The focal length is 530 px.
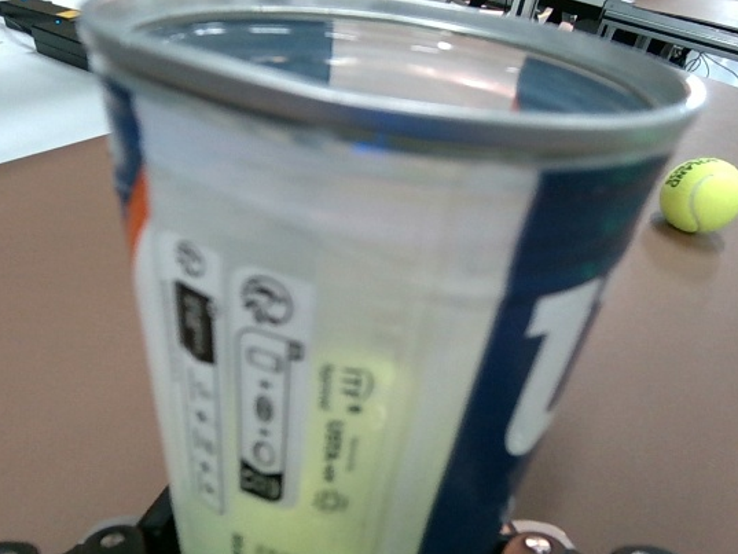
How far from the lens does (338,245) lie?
0.067 metres

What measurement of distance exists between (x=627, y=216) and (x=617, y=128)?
0.047 feet

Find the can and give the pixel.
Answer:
[375, 323]

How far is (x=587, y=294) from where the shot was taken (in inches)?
3.02

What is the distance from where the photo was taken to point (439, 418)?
7.9 cm

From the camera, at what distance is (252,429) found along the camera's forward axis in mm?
81

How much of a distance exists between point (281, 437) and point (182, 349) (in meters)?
0.020

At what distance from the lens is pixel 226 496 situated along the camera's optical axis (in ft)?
0.290

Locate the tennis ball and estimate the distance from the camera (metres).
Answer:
(704,194), 0.478 metres

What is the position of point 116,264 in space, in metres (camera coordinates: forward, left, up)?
(0.355, 0.169, 0.008)

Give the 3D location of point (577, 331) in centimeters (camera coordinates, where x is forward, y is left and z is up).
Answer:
(8.2, -3.2, -0.9)

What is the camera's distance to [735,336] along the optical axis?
0.390 meters

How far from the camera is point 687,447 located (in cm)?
29.9

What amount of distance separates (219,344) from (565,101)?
0.281 ft

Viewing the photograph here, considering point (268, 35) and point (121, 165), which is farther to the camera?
point (268, 35)

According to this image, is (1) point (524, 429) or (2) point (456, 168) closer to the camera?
(2) point (456, 168)

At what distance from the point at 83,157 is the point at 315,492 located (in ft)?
1.530

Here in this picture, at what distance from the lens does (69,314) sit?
12.31 inches

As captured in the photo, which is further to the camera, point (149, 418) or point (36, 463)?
point (149, 418)
